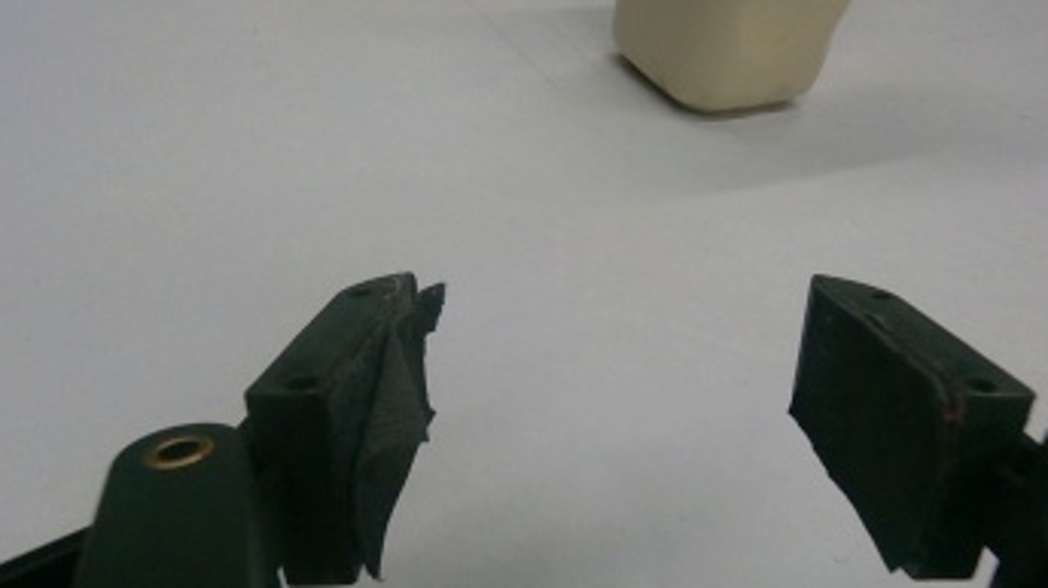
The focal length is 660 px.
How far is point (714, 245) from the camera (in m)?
0.232
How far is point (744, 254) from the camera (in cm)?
23.1
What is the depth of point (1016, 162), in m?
0.314
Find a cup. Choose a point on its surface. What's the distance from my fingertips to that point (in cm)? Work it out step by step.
Where the fingertips would meet: at (608, 337), depth ≈ 10.8 cm
Cup: at (726, 50), depth ≈ 26.8 cm
Forward = object depth - fingertip depth = 26.8 - 10.8 = 16.0 cm
Right of the fingertips ≈ 5.5 cm
Down from the fingertips ≈ -12.4 cm
Distance = √(forward² + right² + down²) = √(16.0² + 5.5² + (-12.4)²) = 21.0 cm
